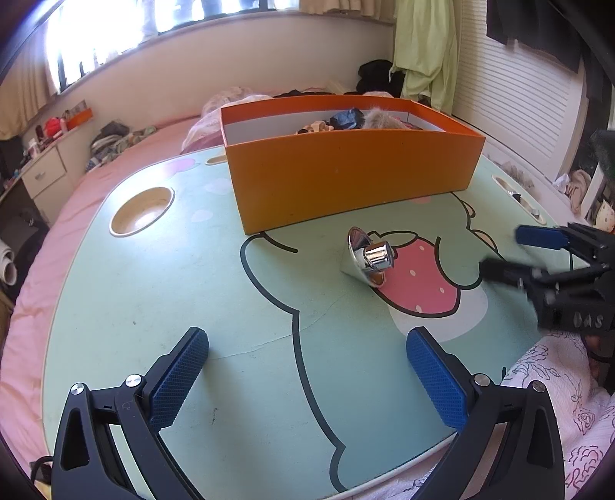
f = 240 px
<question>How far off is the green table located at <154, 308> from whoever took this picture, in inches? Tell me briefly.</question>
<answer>The green table located at <154, 308> lies at roughly 4.8 in from the camera.</answer>
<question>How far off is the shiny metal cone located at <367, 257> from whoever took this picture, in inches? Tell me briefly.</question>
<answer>The shiny metal cone located at <367, 257> lies at roughly 4.7 in from the camera.</answer>
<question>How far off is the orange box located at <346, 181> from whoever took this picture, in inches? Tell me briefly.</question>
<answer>The orange box located at <346, 181> lies at roughly 6.1 in from the camera.</answer>
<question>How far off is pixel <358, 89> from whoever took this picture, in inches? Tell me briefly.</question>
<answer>Pixel <358, 89> lies at roughly 41.5 in from the camera.</answer>
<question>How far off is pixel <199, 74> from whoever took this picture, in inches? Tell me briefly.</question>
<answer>Pixel <199, 74> lies at roughly 33.3 in from the camera.</answer>
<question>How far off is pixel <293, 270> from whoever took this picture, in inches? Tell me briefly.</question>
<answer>Pixel <293, 270> lies at roughly 5.5 in from the camera.</answer>
